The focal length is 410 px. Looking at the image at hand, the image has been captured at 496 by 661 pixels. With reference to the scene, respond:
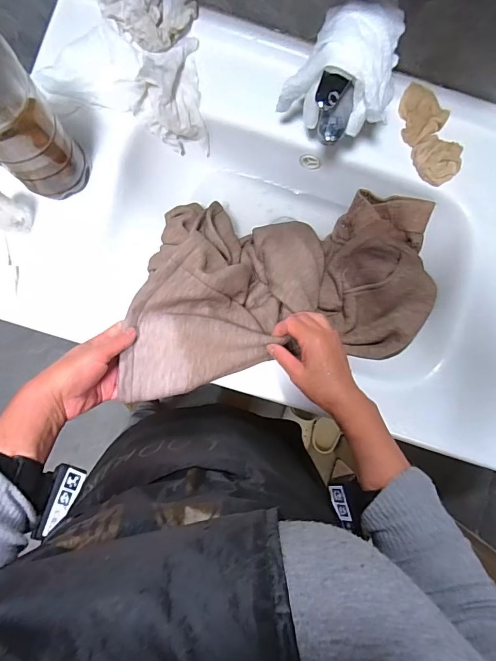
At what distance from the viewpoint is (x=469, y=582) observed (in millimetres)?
344

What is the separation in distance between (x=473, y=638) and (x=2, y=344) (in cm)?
137.1

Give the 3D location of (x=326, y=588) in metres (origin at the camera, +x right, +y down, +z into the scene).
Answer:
(0.037, 0.122, 0.191)

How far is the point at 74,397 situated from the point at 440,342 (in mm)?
472

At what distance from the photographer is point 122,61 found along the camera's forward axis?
53.6 centimetres

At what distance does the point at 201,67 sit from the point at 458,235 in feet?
1.431

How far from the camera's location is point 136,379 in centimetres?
49.2

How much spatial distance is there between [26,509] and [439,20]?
0.667 meters

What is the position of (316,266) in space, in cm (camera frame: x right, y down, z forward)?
(9.4, -8.8, 56.0)

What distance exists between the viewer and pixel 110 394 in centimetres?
48.6

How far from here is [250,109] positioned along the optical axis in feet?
1.952

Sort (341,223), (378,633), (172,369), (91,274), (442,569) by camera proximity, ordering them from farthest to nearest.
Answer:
(341,223) → (91,274) → (172,369) → (442,569) → (378,633)

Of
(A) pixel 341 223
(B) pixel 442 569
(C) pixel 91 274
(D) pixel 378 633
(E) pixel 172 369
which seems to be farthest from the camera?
(A) pixel 341 223

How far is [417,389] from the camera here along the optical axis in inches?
22.00

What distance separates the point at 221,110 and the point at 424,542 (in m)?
0.601

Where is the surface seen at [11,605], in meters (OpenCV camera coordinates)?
(-0.104, 0.121, 0.179)

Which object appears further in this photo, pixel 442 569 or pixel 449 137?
pixel 449 137

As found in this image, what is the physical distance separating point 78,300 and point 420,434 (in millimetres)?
502

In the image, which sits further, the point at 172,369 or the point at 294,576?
the point at 172,369

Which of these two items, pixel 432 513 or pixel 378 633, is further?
pixel 432 513

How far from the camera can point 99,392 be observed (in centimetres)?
47.6

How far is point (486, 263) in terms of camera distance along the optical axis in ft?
1.848

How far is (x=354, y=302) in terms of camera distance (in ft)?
1.933
